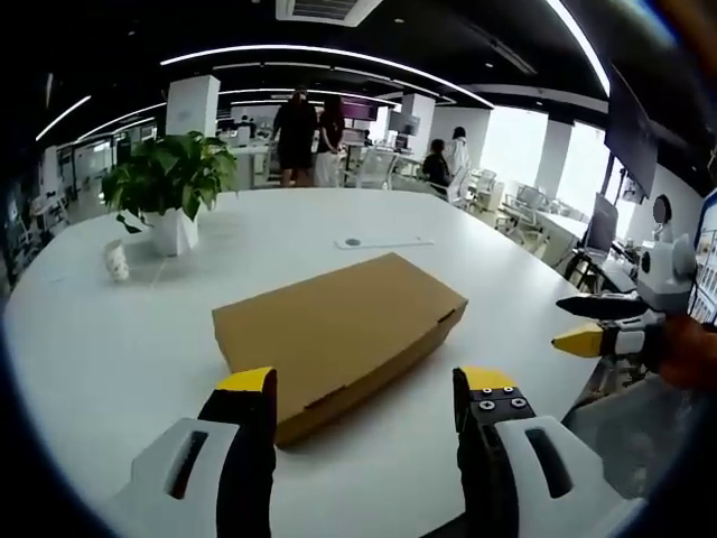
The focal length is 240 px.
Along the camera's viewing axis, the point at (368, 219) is eighty centimetres out.
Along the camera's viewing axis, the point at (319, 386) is nineteen centimetres out.
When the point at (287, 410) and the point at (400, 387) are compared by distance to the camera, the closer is the point at (287, 410).
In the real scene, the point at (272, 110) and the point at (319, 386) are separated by six hundred ninety centimetres, point to point.
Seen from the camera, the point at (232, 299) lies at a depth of thirty-eight centimetres.
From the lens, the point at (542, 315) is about forty-five centimetres away.
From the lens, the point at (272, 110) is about four hundred ninety-seven centimetres away.
